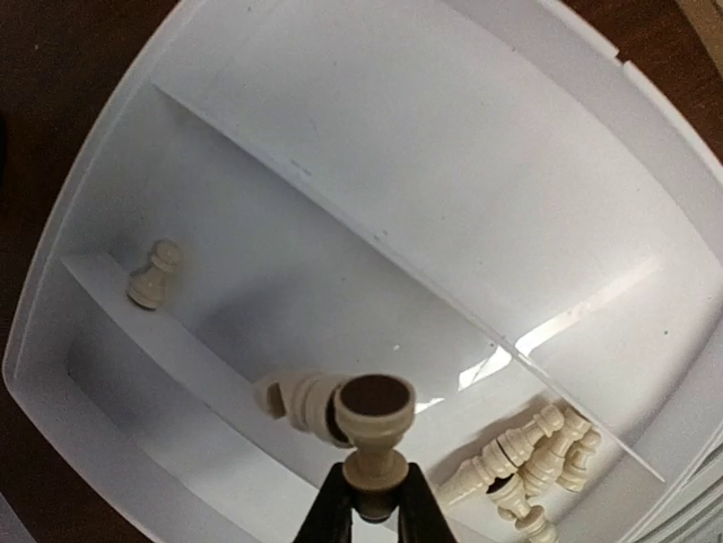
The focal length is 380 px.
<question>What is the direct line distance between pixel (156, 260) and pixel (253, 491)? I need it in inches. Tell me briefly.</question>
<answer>Around 4.6 inches.</answer>
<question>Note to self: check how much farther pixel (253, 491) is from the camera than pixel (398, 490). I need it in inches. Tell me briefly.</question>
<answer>3.1 inches.</answer>
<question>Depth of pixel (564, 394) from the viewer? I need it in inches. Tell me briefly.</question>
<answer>Roughly 5.6 inches.</answer>
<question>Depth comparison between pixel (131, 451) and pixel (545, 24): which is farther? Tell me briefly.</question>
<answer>Pixel (131, 451), by depth.</answer>
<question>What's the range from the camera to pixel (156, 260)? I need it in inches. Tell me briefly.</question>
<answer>Estimated at 5.9 inches.</answer>
